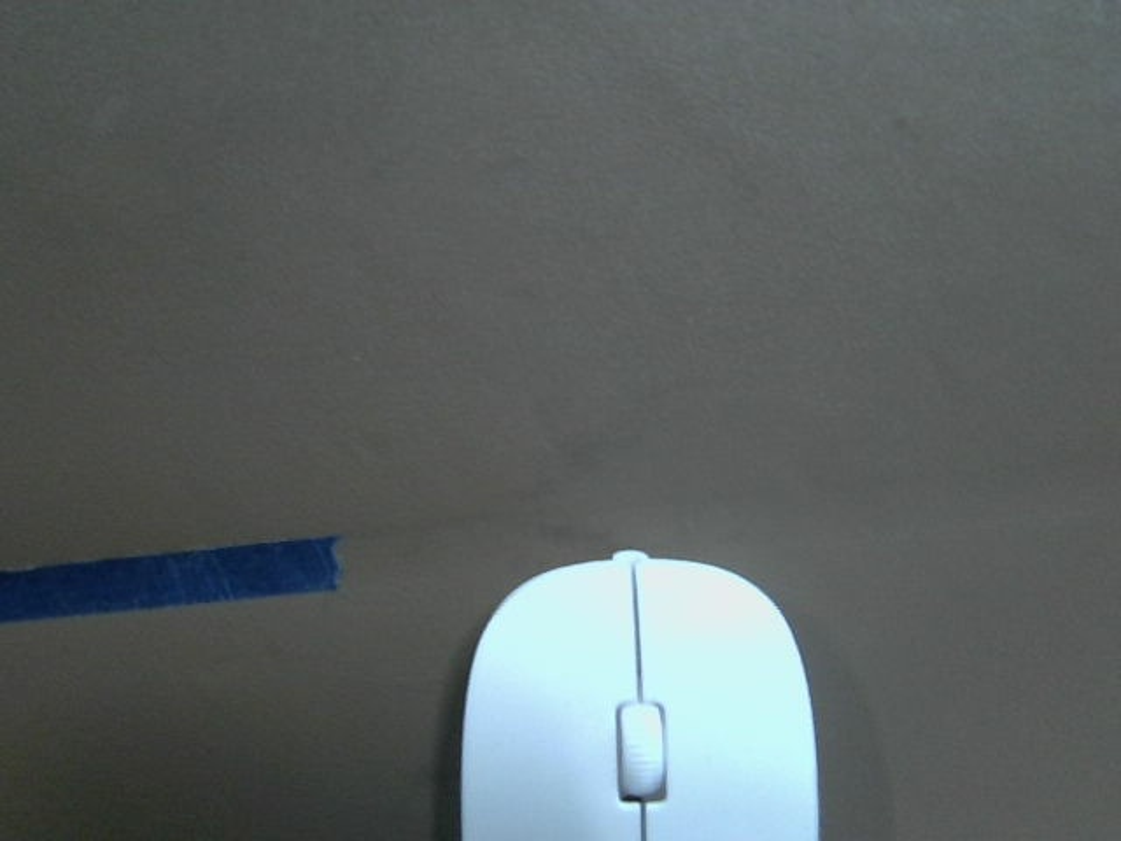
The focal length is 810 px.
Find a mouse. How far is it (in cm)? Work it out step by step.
Pixel: (636, 708)
Opposite edges: (466, 695), (808, 695)
Span in pixels = 808 − 466 = 342 px
Actual span ≈ 5.3 cm
Depth = focal length × actual span ÷ span in pixels = 810 × 5.3 ÷ 342 = 12.6 cm
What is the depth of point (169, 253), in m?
0.132
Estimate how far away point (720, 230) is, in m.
0.132
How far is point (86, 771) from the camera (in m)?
0.150
